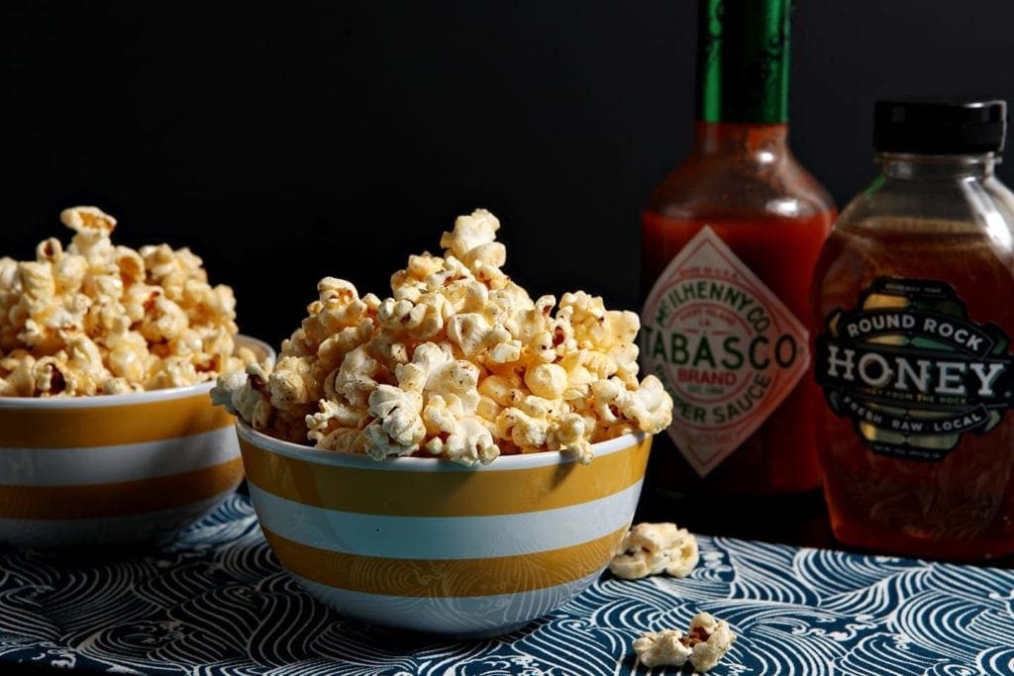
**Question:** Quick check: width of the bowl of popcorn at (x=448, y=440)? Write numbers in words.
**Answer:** Thirteen centimetres

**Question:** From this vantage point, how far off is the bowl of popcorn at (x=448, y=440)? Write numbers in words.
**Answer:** Sixty-four centimetres

